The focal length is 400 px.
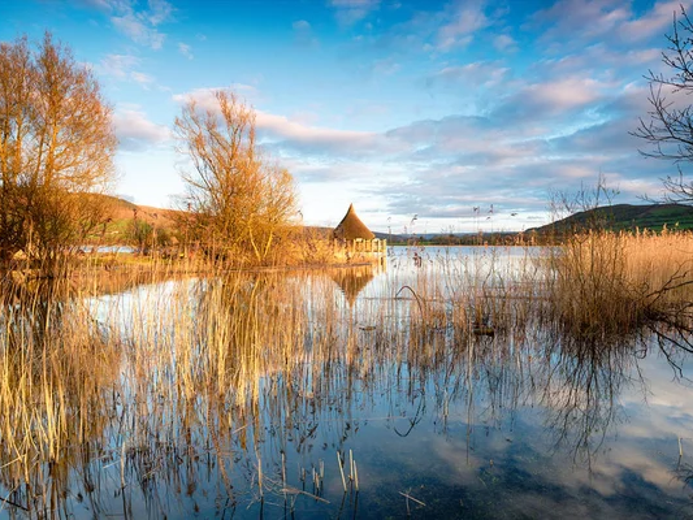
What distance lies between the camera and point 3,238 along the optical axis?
1474 cm

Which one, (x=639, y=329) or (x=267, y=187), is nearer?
(x=639, y=329)

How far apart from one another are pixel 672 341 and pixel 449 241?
415 cm

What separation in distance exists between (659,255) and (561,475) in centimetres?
1016

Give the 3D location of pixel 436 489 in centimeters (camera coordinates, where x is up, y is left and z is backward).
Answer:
(-159, -62, -278)

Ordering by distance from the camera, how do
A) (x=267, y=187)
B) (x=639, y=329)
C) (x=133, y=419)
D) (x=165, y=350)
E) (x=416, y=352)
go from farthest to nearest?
(x=267, y=187) > (x=639, y=329) > (x=416, y=352) > (x=165, y=350) > (x=133, y=419)

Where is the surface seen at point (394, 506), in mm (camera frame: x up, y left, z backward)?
(-1591, -313, -2598)

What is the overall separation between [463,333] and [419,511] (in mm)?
4201

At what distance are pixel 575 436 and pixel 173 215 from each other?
2016cm

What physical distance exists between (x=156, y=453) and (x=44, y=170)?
15313mm

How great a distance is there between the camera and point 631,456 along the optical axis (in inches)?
125

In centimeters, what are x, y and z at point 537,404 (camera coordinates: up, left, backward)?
(-153, -202, -419)

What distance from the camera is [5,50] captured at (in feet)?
46.0

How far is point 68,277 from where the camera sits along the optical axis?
13.7 ft

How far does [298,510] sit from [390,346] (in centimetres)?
370

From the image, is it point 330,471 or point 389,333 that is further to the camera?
point 389,333

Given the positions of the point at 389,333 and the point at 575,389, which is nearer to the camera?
the point at 575,389

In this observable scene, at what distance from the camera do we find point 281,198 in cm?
2066

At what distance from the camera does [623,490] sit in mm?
2725

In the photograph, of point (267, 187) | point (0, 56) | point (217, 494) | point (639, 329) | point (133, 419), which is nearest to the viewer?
point (217, 494)

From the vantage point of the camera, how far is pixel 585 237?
727 cm

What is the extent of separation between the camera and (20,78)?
1410 cm

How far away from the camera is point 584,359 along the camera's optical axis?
18.5 feet
